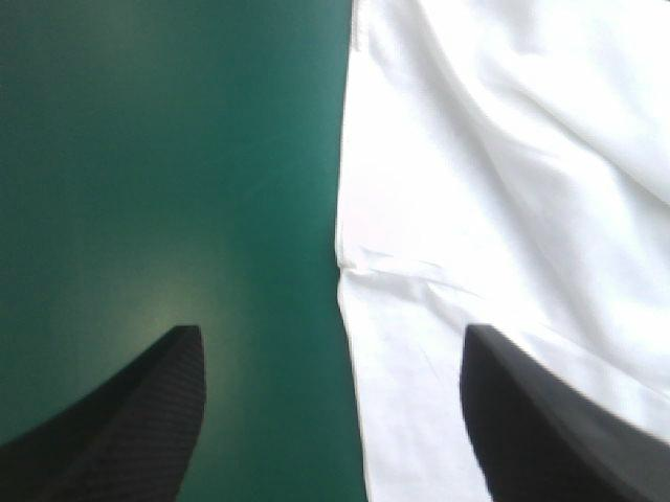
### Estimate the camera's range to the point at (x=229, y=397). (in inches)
11.5 in

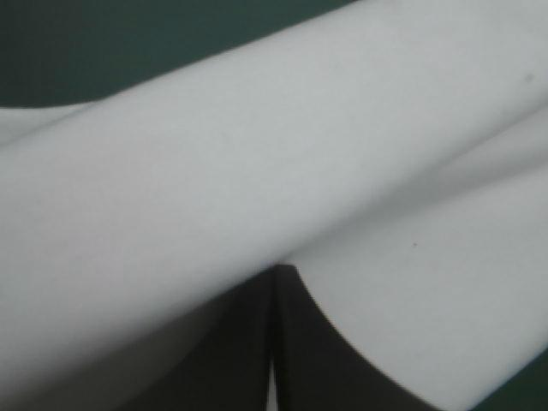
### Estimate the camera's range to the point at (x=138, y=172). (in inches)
3.5 in

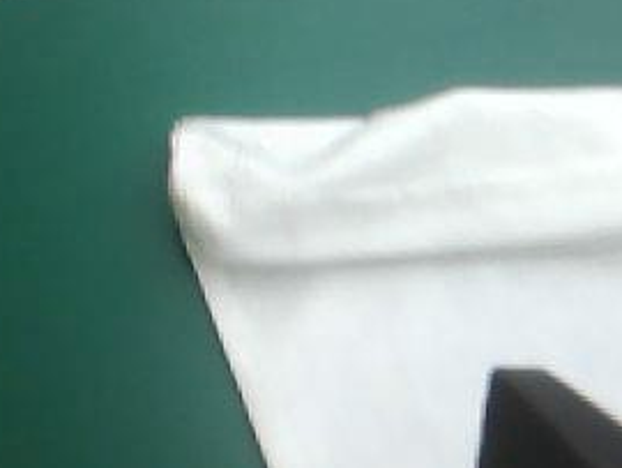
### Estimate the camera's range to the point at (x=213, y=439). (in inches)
12.8 in

